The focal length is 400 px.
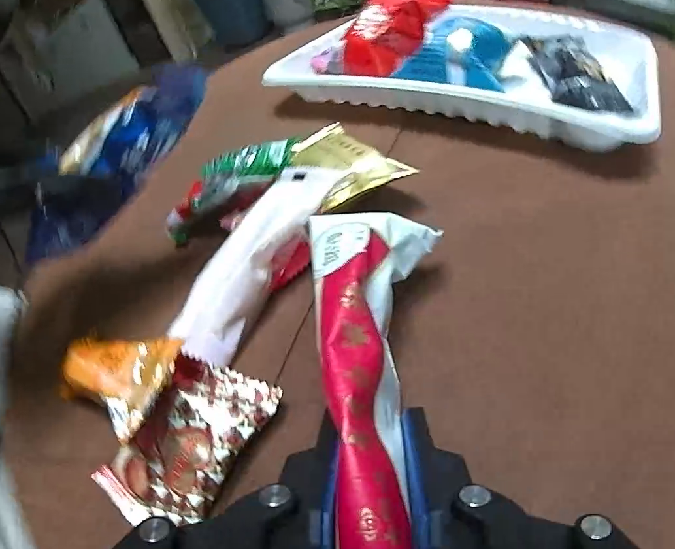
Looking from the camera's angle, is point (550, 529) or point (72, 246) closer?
point (550, 529)

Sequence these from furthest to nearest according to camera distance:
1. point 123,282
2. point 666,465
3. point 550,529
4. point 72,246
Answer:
point 123,282 → point 72,246 → point 666,465 → point 550,529

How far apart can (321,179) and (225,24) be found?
7.704ft

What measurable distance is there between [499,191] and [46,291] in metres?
0.354

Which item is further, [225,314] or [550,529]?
[225,314]

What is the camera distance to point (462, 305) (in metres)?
0.161

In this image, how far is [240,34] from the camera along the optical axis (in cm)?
197.5

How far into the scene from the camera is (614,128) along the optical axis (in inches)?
6.36

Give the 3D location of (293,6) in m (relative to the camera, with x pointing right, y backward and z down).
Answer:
(-0.266, -1.784, -1.432)

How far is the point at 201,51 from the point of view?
7.663 feet

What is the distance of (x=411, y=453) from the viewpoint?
3.58 inches

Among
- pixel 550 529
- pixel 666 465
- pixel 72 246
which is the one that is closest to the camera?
pixel 550 529

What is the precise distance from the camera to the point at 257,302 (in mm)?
183

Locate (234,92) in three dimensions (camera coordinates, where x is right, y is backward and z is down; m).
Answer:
(-0.116, -0.401, -0.201)

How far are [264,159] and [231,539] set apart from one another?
7.75 inches

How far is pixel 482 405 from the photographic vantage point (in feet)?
0.432

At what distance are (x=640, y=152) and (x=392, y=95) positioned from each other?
0.163 meters

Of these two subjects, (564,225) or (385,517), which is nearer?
(385,517)

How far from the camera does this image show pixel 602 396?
117 mm

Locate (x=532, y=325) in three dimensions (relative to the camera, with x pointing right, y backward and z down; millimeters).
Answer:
(77, -145, 19)

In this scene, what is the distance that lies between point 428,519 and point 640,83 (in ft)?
0.999

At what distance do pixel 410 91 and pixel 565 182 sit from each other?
108mm

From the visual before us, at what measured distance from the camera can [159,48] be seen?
7.814ft
